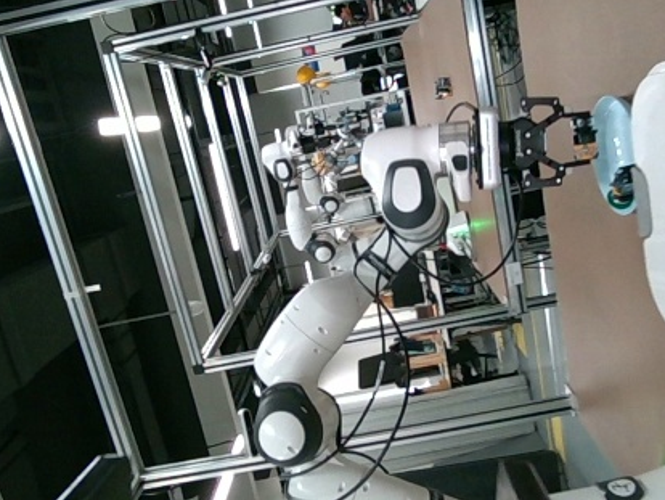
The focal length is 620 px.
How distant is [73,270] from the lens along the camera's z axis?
153.7 cm

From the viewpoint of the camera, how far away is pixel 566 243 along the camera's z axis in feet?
4.417

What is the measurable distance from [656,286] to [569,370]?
102.9cm

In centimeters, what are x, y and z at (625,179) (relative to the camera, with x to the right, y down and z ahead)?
(43.1, -10.4, 89.1)

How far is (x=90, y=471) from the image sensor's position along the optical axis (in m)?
0.142

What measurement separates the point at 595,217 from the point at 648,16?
1.426 ft

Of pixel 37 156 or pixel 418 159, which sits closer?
pixel 418 159

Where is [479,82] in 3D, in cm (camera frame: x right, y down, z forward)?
(49.2, -55.9, 205.3)

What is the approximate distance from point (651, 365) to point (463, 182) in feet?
1.499

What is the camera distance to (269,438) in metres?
0.910

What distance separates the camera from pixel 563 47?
113.3 cm

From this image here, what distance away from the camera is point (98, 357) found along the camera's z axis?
1.577 metres

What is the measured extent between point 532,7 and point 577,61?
10.26 inches

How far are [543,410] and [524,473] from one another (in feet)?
5.193

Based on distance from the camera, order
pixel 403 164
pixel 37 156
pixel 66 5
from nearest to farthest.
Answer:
pixel 403 164
pixel 66 5
pixel 37 156

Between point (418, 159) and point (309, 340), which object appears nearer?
point (418, 159)

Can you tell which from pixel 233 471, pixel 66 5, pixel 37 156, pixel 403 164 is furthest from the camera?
pixel 233 471

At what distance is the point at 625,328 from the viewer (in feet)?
3.534

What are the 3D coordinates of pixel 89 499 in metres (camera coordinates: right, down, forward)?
(-0.050, 0.052, 0.130)

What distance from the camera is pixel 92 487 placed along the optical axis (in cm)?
13.5

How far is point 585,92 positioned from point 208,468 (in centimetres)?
126.1

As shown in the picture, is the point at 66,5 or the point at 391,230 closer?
the point at 391,230

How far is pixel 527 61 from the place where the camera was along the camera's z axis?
1.384 meters
